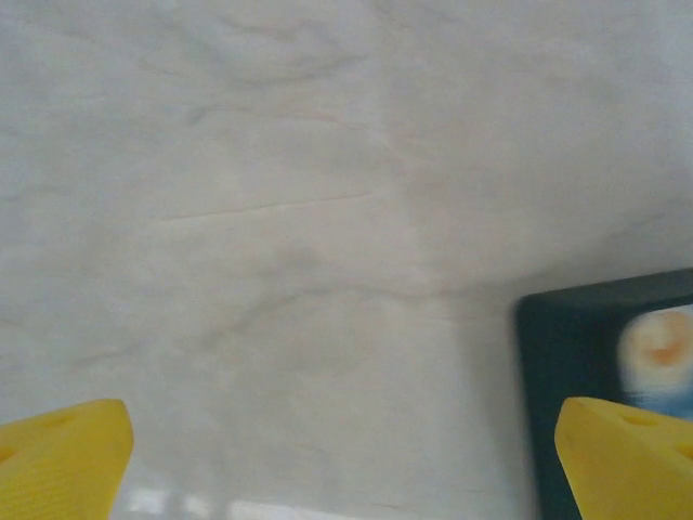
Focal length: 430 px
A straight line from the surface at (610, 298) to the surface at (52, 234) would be 9.6 inches long.
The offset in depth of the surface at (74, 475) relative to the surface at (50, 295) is -4.6 inches.
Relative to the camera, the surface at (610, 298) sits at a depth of 6.8 inches.
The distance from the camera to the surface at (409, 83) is 8.5 inches.
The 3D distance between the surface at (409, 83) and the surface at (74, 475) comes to 8.1 inches.
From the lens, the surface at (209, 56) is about 8.0 inches away.
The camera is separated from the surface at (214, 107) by 8.0 inches.
